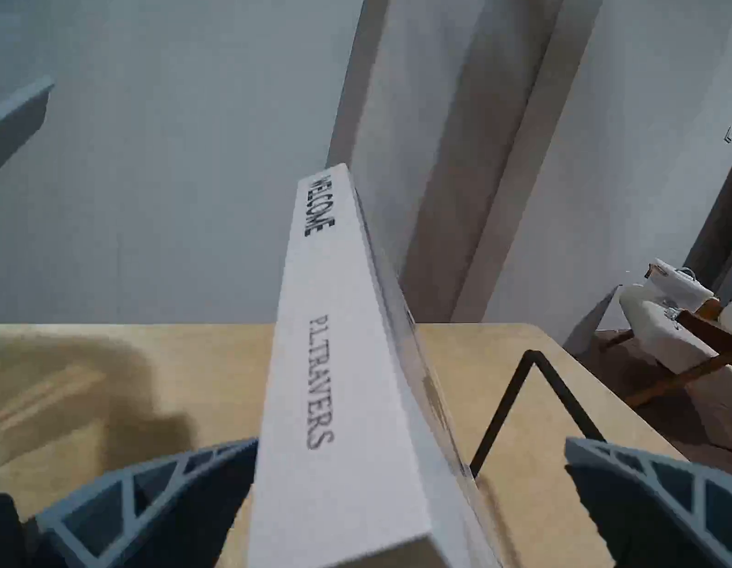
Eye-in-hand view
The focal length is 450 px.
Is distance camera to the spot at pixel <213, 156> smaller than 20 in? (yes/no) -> no
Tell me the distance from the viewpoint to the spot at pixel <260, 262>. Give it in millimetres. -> 1329 mm
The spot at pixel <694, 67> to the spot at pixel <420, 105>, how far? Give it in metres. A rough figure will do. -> 1.22 m
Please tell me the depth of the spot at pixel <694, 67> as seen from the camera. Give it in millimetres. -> 1610 mm
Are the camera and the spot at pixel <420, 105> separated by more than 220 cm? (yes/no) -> no
